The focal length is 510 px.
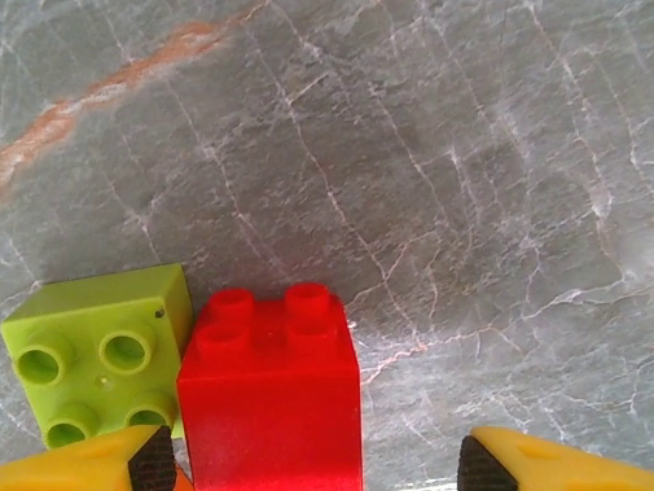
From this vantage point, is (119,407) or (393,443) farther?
(393,443)

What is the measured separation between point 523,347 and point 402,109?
6.5 centimetres

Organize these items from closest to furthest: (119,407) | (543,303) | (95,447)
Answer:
(95,447) → (119,407) → (543,303)

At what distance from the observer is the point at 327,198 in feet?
0.358

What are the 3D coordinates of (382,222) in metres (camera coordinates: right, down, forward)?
(0.012, -0.005, 0.112)

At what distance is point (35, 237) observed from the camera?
106 mm

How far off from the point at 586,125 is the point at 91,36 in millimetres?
101

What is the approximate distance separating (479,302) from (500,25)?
0.194 feet

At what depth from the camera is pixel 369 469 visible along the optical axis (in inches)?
5.19

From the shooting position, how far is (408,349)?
122 mm

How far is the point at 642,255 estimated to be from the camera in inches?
4.70

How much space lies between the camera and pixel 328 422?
0.089 m

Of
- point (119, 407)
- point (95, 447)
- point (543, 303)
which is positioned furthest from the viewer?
point (543, 303)

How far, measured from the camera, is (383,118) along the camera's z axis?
0.345 ft

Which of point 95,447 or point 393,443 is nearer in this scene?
point 95,447

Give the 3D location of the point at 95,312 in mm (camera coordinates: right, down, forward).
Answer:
(-43, 13, 93)

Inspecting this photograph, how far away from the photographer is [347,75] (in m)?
0.102

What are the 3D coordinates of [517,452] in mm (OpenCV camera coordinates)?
(29, 32, 78)

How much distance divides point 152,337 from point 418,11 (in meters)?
0.080

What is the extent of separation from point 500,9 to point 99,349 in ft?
0.325

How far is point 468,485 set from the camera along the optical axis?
0.289 feet

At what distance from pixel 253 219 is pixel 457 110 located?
0.158 feet
